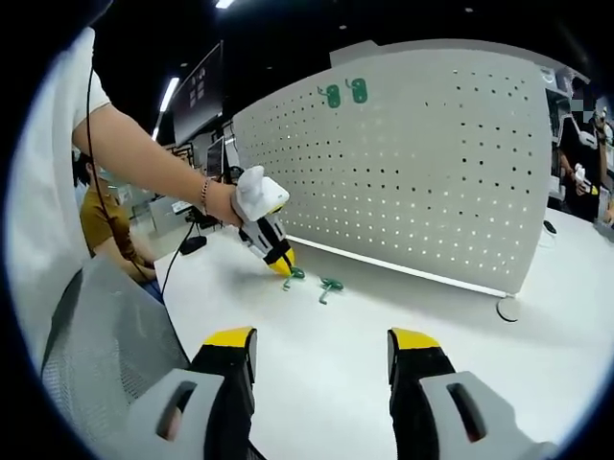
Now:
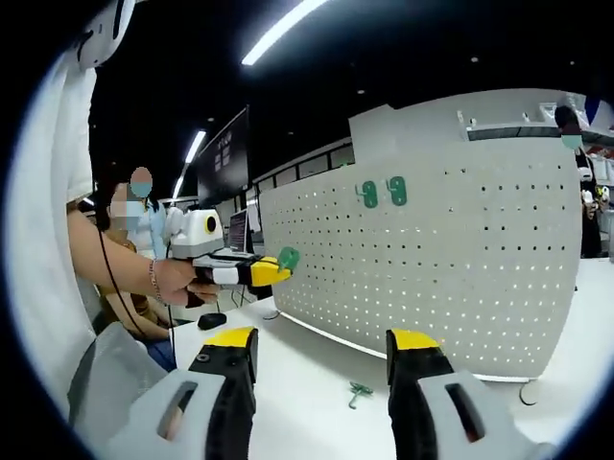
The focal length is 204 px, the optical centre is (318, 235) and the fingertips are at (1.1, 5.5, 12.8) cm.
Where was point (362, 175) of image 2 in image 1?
[327, 81]
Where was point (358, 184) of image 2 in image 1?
[322, 88]
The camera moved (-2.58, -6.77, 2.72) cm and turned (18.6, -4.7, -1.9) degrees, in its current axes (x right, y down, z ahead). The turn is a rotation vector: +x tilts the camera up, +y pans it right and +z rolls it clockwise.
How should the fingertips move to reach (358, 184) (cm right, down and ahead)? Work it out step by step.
In image 1: (322, 88)
Lens distortion: significant, but it mostly cancels in the depth
With the camera's turn undone = (322, 88) rotated by (-18.6, 4.7, 1.9) degrees = (340, 172)
Shift in x = 340 - 358 = -18 px
Pixels from centre = 340 - 318 = 22 px
Depth = (focal length * move right - pixels from centre * move ahead) / shift = (204 * (-2.58) - 22 * 2.72) / (-18) = (-526.32 - 59.84) / (-18) = -586.16 / (-18) = 32.6 cm
Right of the camera ≈ 6.7 cm
Down from the camera ≈ -8.5 cm
Offset = (right, down, depth) - fingertips = (6.7, -8.5, 32.6) - (1.1, 5.5, 12.8) = (5.6, -14.0, 19.8) cm
Between the fingers? no
